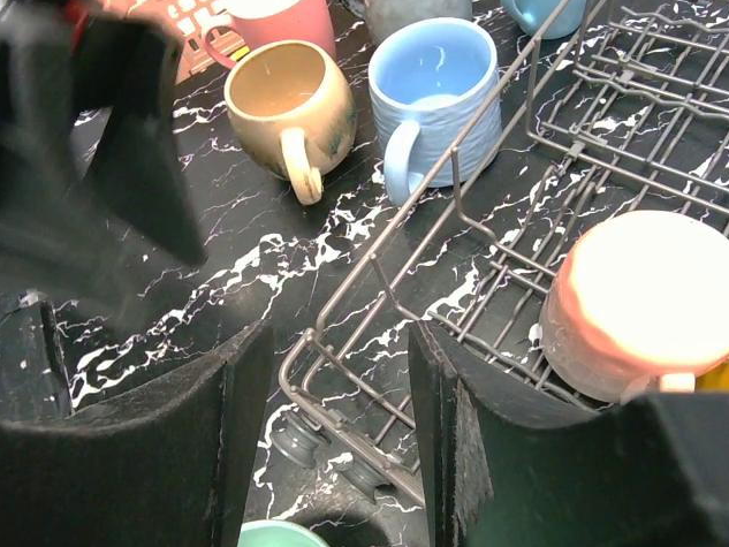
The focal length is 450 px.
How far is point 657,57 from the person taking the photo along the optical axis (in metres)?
0.384

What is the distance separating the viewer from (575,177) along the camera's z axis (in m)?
0.352

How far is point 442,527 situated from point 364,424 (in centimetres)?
20.4

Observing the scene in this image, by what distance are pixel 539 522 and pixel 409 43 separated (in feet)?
1.160

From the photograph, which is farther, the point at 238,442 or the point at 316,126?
the point at 316,126

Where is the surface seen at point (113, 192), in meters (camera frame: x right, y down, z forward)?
(-0.137, -0.044, 0.245)

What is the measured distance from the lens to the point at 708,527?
0.109 ft

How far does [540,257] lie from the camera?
33.0 cm

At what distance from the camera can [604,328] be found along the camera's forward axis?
8.13 inches

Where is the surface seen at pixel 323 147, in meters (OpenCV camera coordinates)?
(-0.032, -0.097, 0.351)

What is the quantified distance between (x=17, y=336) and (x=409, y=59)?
42.0 cm

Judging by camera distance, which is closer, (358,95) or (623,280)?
(623,280)

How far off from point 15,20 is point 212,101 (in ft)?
1.219

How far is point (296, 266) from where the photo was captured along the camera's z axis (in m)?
0.372

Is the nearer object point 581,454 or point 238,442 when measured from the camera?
point 581,454

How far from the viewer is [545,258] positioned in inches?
12.96

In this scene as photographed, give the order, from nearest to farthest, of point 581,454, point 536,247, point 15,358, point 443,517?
point 581,454, point 443,517, point 536,247, point 15,358

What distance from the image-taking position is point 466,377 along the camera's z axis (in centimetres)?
9.3

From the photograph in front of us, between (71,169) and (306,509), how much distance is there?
0.239 metres

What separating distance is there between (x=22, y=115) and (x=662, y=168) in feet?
1.235

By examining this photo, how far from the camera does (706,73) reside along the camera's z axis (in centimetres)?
35.8

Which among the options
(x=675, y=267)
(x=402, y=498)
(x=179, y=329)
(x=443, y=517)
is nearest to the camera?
(x=443, y=517)

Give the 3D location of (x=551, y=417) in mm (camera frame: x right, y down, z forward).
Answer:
(27, 21, 66)
